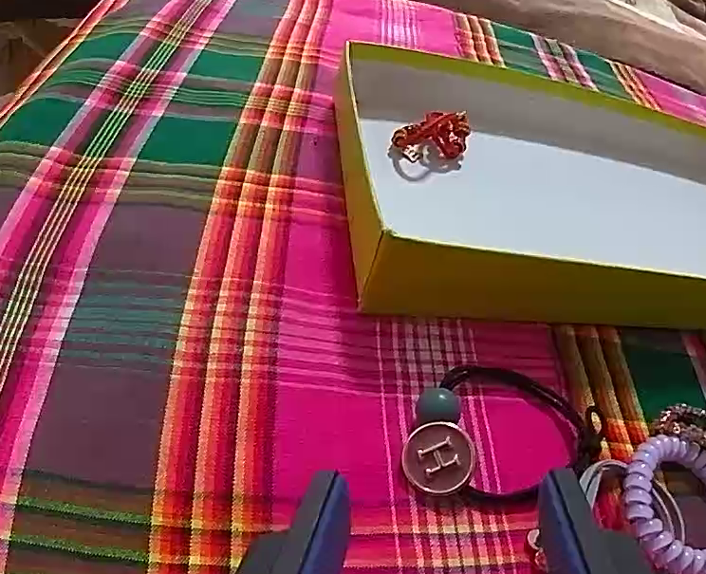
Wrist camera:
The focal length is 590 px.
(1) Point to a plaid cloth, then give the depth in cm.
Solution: (77,335), 16.5 centimeters
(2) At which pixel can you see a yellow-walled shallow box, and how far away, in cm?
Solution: (608,292), 19.5 centimeters
